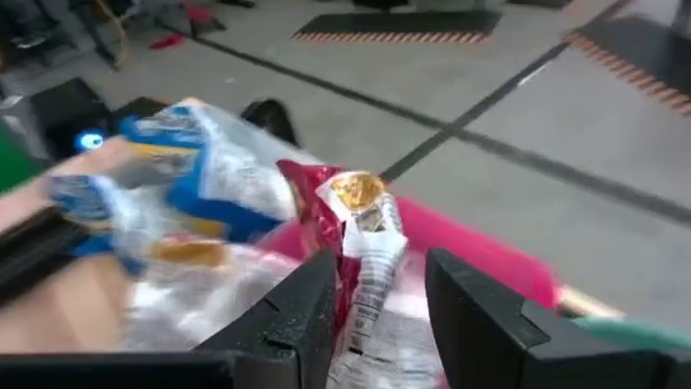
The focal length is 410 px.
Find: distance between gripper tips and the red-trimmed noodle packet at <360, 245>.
Around 15mm.
